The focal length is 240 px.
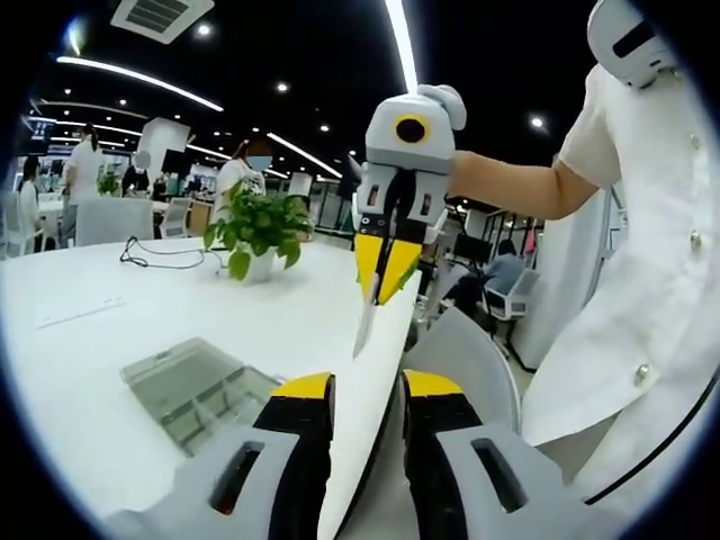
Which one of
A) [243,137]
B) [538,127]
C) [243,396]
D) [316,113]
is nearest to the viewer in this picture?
[243,396]

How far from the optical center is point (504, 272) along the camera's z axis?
2.22 meters

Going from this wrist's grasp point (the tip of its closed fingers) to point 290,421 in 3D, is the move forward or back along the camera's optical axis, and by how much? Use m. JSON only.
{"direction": "back", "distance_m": 0.050}

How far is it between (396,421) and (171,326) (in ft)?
1.44

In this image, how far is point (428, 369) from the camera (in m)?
0.37

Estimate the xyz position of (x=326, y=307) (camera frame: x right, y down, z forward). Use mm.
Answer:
(-112, 111, 673)

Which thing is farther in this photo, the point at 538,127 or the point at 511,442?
the point at 538,127

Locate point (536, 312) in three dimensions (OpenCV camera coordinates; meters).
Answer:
(1.841, 0.465, 2.051)

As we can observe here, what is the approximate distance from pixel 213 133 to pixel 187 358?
601.8cm

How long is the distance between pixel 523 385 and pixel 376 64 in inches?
151.79

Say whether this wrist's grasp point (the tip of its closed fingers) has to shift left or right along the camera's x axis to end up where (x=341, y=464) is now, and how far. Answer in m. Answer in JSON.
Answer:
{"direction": "left", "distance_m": 0.031}

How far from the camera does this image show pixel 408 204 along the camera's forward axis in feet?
0.62

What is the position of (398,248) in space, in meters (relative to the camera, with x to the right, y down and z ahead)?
(0.023, -0.014, 0.161)

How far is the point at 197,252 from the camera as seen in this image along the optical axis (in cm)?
82.0

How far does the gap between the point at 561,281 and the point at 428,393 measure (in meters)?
2.50

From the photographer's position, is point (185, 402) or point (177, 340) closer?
point (185, 402)

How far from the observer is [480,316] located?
2644 millimetres

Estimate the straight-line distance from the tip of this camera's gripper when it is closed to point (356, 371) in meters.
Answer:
0.32

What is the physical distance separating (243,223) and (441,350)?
2.012 ft

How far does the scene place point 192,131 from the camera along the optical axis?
12.288 feet

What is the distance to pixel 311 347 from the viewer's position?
0.45 m

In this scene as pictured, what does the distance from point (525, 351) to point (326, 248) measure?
2.31 metres

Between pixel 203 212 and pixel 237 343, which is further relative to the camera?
pixel 203 212

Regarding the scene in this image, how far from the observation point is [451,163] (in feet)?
0.59

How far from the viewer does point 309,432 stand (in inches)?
2.42

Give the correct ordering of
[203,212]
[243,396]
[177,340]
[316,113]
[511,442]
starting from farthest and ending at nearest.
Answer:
[203,212], [316,113], [177,340], [243,396], [511,442]

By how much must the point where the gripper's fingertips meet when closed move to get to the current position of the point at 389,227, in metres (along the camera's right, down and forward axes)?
(0.015, -0.090, 0.061)
